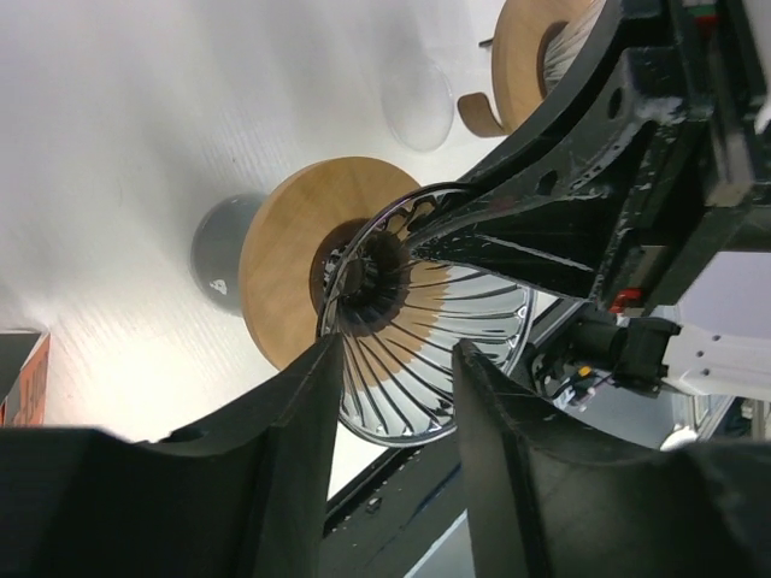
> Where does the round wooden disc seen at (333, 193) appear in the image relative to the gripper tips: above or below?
above
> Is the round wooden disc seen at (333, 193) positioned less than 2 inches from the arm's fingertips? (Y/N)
N
